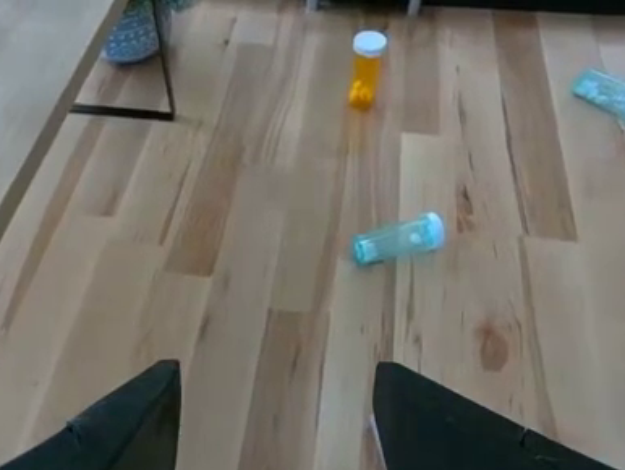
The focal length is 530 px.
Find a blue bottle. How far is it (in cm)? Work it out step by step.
Position in the image: (407, 237)
Edges: (352, 256), (442, 227)
Size in pixels = √((442 − 352)² + (256 − 227)²) = 95 px
Actual size ≈ 6.6 cm
Distance = focal length × actual size / size in pixels = 530 × 6.6 / 95 = 36.8 cm
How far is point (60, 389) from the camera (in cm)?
34.7
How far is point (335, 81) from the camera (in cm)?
49.9
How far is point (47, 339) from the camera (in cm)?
36.7
